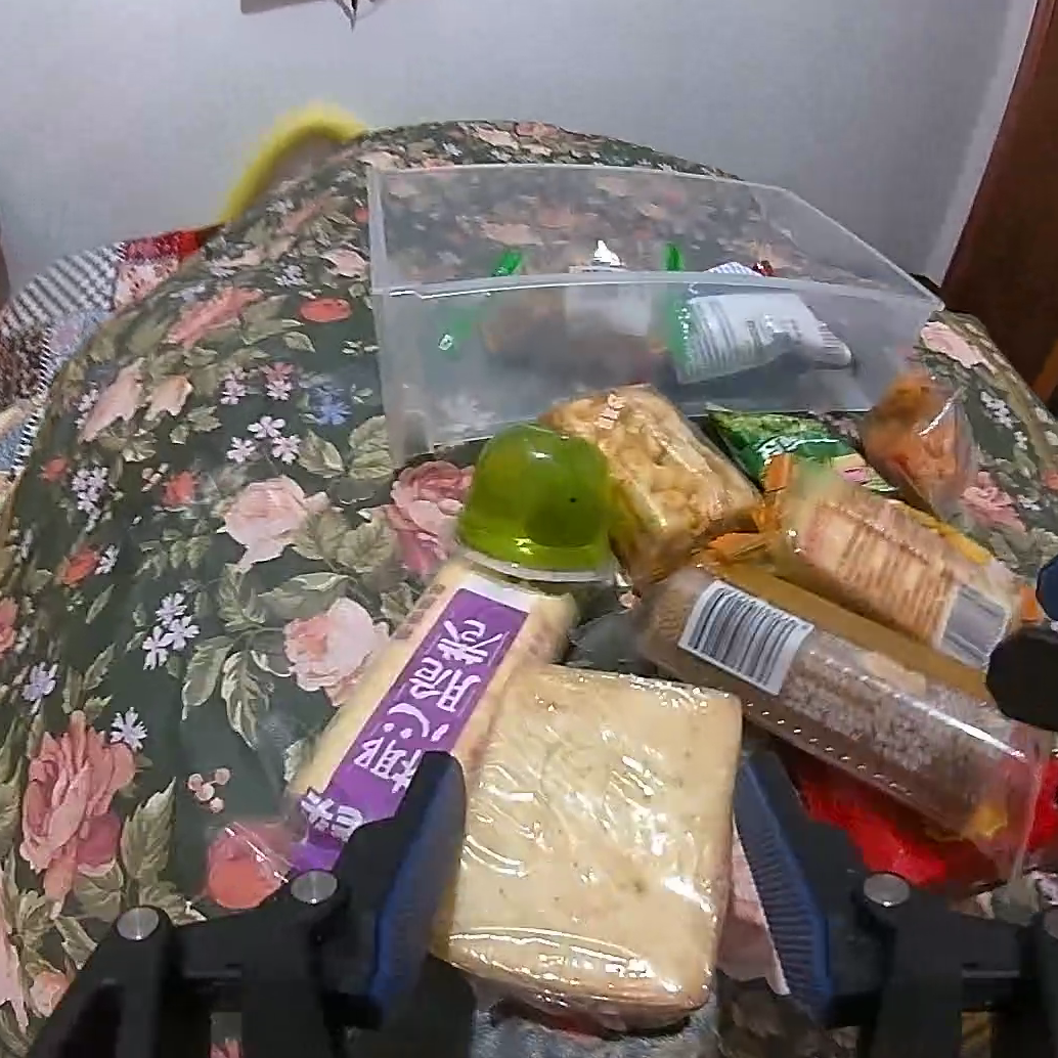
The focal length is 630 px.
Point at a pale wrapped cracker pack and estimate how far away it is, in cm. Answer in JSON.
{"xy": [603, 847], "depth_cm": 11.6}
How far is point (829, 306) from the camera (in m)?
0.23
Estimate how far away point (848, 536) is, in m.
0.17
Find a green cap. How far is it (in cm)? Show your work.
Pixel: (541, 504)
Edge pixels: (533, 581), (552, 428)
Apparent span = sqrt((552 - 533)^2 + (581 - 428)^2) = 154 px
Real span ≈ 4.7 cm
Depth = focal length * real span / apparent span = 630 * 4.7 / 154 = 19.2 cm
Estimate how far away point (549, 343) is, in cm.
21.1
